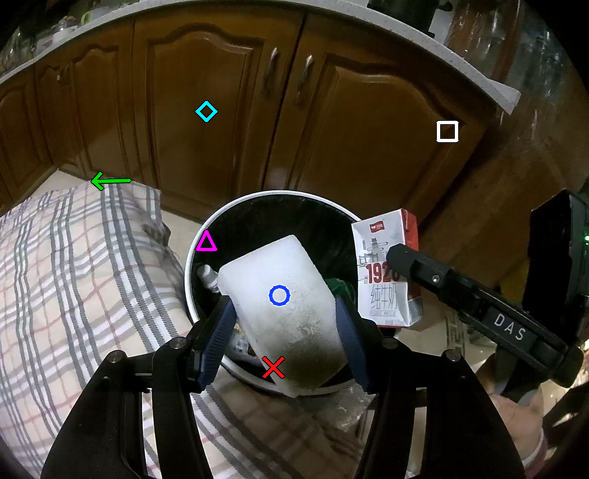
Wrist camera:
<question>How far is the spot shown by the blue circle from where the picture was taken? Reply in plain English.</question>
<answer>10.7 centimetres or so.</answer>
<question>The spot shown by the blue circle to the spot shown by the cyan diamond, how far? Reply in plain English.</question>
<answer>They're about 53.5 centimetres apart.</answer>
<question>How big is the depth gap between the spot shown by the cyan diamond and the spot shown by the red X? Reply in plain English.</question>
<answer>Just about 37.1 centimetres.</answer>
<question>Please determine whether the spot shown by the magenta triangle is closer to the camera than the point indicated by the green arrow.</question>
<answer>Yes</answer>
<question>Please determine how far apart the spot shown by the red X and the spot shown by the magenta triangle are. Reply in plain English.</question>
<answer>Approximately 13.1 centimetres.</answer>
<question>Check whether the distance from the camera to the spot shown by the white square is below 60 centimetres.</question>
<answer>Yes</answer>
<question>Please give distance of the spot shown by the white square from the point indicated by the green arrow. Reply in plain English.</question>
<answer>Around 66.0 centimetres.</answer>
